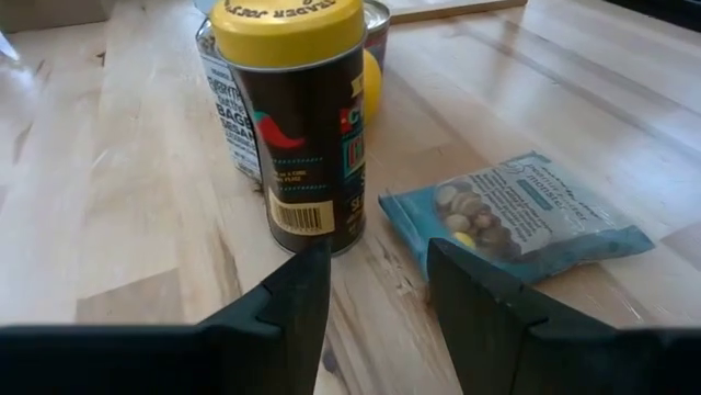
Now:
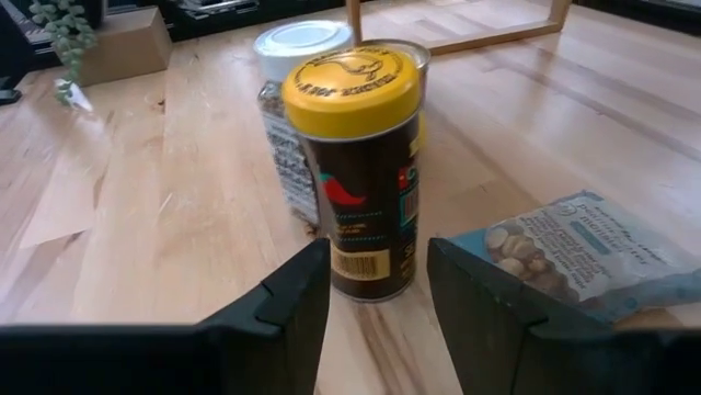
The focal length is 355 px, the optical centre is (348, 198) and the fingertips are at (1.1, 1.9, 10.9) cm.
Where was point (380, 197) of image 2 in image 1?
[320, 140]
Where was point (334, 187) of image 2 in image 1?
[270, 127]
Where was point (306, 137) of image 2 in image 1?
[236, 67]
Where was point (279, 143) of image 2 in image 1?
[221, 89]
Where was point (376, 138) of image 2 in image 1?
[312, 69]
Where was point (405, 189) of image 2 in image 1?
[348, 134]
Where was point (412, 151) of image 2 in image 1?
[354, 91]
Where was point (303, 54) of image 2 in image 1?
out of view
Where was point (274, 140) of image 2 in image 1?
[215, 87]
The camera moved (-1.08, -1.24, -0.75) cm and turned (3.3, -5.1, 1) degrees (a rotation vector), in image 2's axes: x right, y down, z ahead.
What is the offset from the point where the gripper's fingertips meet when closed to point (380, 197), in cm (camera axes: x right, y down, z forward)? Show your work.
Same point in image 1: (320, 140)
Lens distortion: small
With the camera's turn undone = (320, 140) rotated by (-3.3, 5.1, -1) degrees = (351, 161)
Parallax in y = 161 - 197 = -36 px
Pixels from centre = 161 - 198 = -37 px
Depth = (focal length * move down - pixels from centre * move ahead) / parallax = (355 * (-1.24) - (-37) * (-0.75)) / (-36) = (-440.2 - 27.75) / (-36) = -467.95 / (-36) = 13.0 cm
Right of the camera = (x - centre x) * depth / focal length = (380 - 348) * 13.0 / 355 = 1.2 cm
Down from the camera = (y - centre y) * depth / focal length = (197 - 198) * 13.0 / 355 = 0.0 cm
Offset = (right, down, depth) - fingertips = (1.2, 0.0, 13.0) - (1.1, 1.9, 10.9) = (0.1, -1.9, 2.1) cm
Between the fingers? no
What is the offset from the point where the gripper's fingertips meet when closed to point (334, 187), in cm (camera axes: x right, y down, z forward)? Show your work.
Same point in image 1: (270, 127)
Lens distortion: small
With the camera's turn undone = (270, 127) rotated by (-3.3, 5.1, -1) degrees = (302, 150)
Parallax in y = 150 - 187 = -37 px
Pixels from centre = 150 - 198 = -48 px
Depth = (focal length * move down - pixels from centre * move ahead) / parallax = (355 * (-1.24) - (-48) * (-0.75)) / (-37) = (-440.2 - 36) / (-37) = -476.2 / (-37) = 12.9 cm
Right of the camera = (x - centre x) * depth / focal length = (334 - 348) * 12.9 / 355 = -0.5 cm
Down from the camera = (y - centre y) * depth / focal length = (187 - 198) * 12.9 / 355 = -0.4 cm
Offset = (right, down, depth) - fingertips = (-0.5, -0.4, 12.9) - (1.1, 1.9, 10.9) = (-1.6, -2.3, 2.0) cm
Between the fingers? no
